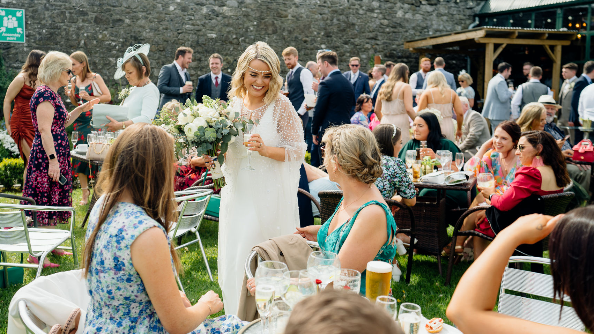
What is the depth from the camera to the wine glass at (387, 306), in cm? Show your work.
Opposite edges: (376, 297), (396, 315)
Physical size across the line of sight ≈ 9.0 cm
Size in the image = sqrt((396 - 376)^2 + (315 - 297)^2) = 27 px
Focal length ≈ 460 px
Depth = focal length * physical size / size in the image = 460 * 9.0 / 27 = 153.3 cm
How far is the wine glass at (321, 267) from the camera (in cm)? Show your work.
Opposite edges: (320, 250), (320, 290)
Physical size across the line of sight ≈ 14.6 cm
Size in the image = 290 - 250 = 40 px
Depth = focal length * physical size / size in the image = 460 * 14.6 / 40 = 167.9 cm
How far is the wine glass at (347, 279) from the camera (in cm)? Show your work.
Opposite edges: (333, 281), (360, 280)
Physical size across the line of sight ≈ 9.7 cm
Size in the image = sqrt((360 - 333)^2 + (281 - 280)^2) = 27 px
Depth = focal length * physical size / size in the image = 460 * 9.7 / 27 = 165.3 cm
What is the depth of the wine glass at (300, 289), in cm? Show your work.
Opposite edges: (291, 270), (291, 308)
Physical size across the line of sight ≈ 13.0 cm
Size in the image = 308 - 270 = 38 px
Depth = focal length * physical size / size in the image = 460 * 13.0 / 38 = 157.4 cm
